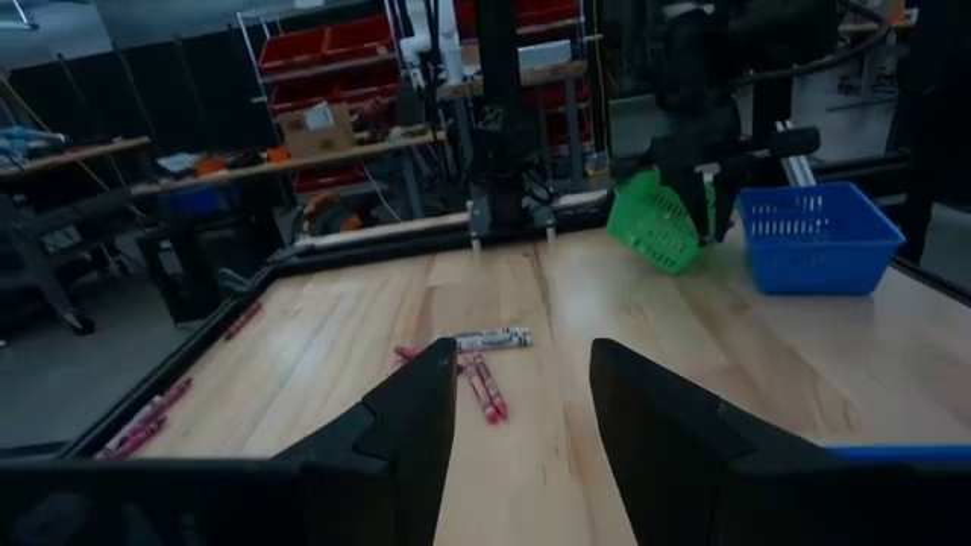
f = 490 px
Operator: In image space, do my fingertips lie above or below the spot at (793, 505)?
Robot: Above
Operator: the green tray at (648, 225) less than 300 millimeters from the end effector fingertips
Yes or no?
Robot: No
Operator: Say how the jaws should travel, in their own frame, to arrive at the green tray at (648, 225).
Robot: 157 millimeters right, 69 millimeters down, 409 millimeters forward
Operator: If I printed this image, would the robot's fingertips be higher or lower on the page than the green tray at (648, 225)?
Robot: Lower
